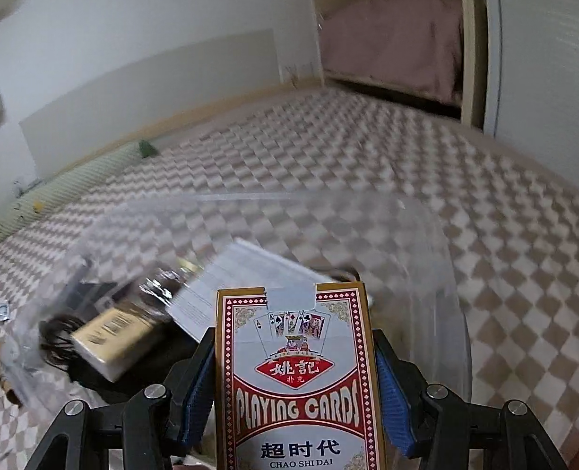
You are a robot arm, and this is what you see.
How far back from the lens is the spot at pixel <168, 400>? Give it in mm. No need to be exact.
Roughly 68 mm from the viewpoint.
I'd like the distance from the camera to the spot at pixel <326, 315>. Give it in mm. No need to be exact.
Close to 102 mm.
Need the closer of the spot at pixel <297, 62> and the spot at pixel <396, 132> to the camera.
Closer: the spot at pixel <396, 132>
